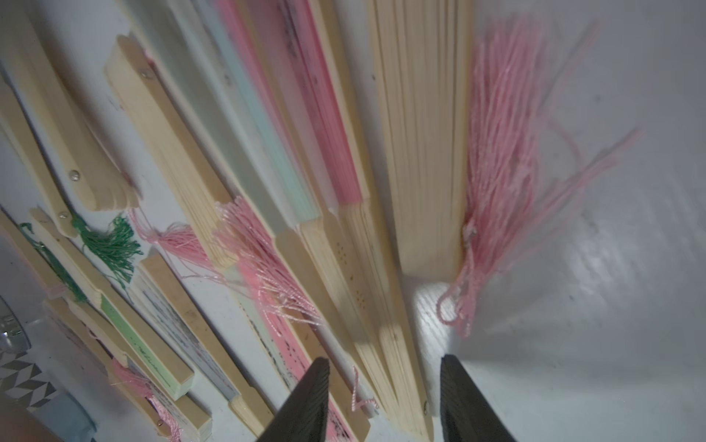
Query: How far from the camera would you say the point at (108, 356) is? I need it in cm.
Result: 26.2 cm
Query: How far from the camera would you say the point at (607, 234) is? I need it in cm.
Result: 6.4 cm
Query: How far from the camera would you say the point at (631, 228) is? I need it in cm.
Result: 6.1 cm
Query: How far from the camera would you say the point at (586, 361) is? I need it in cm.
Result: 7.5 cm
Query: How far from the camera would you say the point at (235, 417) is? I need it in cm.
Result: 19.0 cm
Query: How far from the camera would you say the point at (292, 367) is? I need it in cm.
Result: 12.8 cm
